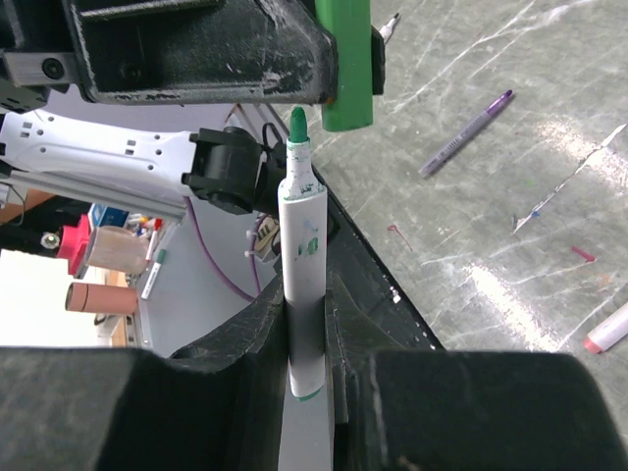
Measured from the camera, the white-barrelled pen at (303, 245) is 105 mm away.
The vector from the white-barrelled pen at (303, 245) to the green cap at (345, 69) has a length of 46 mm.
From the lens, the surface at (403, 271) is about 377 mm away.
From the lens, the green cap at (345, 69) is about 84 mm away.
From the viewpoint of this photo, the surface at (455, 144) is 355 mm away.
